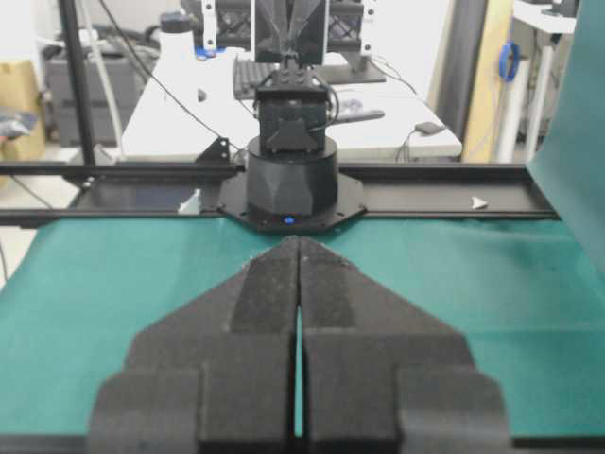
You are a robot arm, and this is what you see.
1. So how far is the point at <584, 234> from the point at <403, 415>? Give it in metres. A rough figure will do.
0.74 metres.
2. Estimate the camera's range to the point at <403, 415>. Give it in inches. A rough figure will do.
3 inches.
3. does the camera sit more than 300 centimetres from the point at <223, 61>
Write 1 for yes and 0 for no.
0
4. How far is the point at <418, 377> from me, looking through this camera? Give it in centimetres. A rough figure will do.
8 centimetres.
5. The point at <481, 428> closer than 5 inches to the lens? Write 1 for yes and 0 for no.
1
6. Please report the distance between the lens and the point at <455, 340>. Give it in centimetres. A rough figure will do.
9 centimetres.
